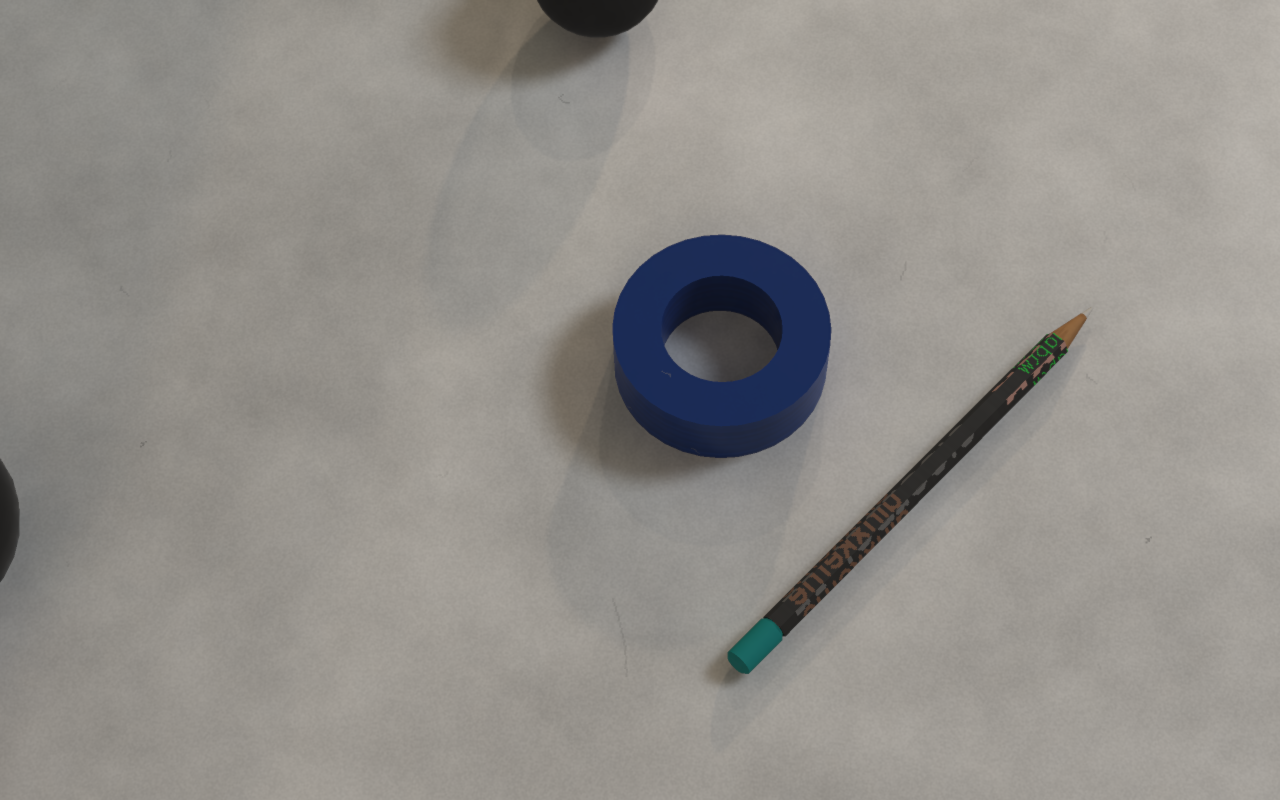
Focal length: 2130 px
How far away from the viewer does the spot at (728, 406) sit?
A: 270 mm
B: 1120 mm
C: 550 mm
C
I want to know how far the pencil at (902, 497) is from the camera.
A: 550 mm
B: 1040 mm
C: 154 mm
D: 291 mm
A
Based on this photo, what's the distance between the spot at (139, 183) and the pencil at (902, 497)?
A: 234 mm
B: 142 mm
A
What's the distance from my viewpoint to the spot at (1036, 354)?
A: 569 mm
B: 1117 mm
A
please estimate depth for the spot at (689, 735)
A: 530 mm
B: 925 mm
A
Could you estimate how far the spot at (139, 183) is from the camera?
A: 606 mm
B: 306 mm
A
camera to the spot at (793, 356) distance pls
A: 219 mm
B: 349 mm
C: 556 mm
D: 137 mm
C
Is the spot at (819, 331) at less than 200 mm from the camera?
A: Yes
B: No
B
